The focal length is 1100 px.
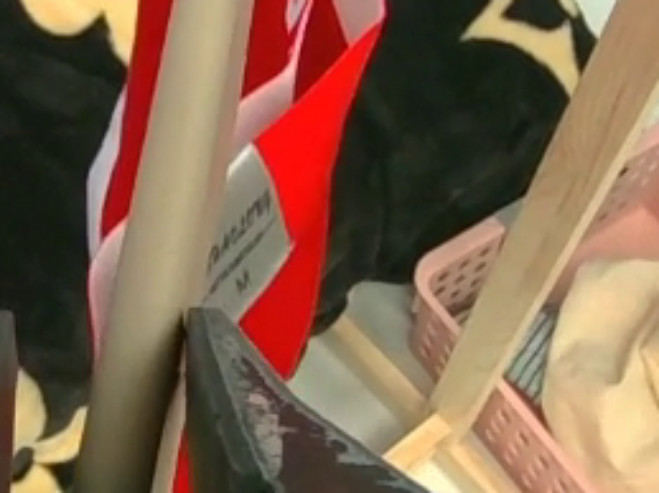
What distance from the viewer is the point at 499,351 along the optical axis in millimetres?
528

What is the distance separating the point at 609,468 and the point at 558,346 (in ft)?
0.23

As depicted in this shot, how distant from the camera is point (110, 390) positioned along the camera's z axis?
5.53 inches

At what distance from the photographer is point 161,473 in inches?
5.59

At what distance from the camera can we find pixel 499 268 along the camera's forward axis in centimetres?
48.4

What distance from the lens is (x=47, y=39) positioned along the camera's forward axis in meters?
0.51

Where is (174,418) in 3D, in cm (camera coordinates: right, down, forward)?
(-2.1, 2.2, 14.4)

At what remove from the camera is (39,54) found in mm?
501

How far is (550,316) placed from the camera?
2.198 feet

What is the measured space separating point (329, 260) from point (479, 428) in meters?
0.13

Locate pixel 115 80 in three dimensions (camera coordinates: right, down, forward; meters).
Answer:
(-0.102, -0.079, 0.511)

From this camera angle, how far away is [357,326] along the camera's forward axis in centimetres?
66.2

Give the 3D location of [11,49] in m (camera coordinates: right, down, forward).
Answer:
(-0.150, -0.093, 0.498)

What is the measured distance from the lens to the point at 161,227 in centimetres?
14.5
